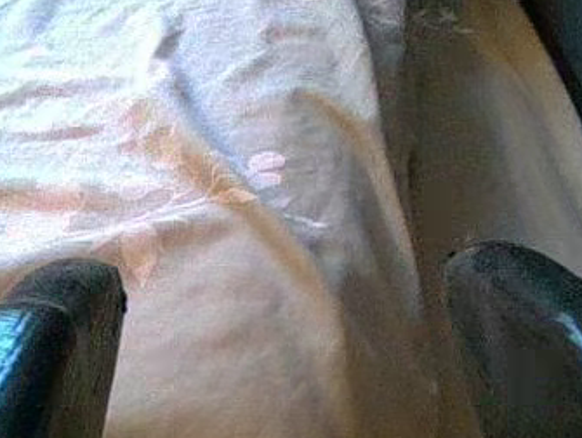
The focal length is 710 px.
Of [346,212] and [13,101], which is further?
[13,101]

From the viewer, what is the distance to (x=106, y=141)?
0.399 metres

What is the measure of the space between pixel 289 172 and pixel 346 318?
0.098 meters

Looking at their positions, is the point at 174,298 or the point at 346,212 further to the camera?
the point at 346,212

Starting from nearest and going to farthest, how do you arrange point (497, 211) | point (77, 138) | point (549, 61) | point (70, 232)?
1. point (70, 232)
2. point (77, 138)
3. point (497, 211)
4. point (549, 61)

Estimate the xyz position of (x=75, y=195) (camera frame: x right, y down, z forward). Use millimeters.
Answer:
(-111, -12, 359)

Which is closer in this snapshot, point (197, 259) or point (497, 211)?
point (197, 259)

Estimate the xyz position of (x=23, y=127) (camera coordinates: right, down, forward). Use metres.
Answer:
(-0.164, -0.055, 0.431)

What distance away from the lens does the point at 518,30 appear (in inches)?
28.86

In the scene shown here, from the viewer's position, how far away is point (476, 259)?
0.095 metres

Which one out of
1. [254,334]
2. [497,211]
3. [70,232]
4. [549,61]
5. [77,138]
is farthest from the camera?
[549,61]

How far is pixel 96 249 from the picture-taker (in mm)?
314

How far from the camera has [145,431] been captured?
0.822 ft

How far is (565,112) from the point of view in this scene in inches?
24.68

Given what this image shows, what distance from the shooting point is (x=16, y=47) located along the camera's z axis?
1.717 ft

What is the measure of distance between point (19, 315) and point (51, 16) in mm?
539

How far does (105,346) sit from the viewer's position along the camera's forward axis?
0.092 meters

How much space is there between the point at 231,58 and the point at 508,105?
0.296 meters

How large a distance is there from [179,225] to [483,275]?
9.69 inches

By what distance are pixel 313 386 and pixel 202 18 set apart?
336 millimetres

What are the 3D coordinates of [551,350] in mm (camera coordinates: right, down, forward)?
(27, 14, 72)

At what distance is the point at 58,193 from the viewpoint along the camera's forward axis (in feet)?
1.193

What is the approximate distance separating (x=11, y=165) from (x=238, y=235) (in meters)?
0.158
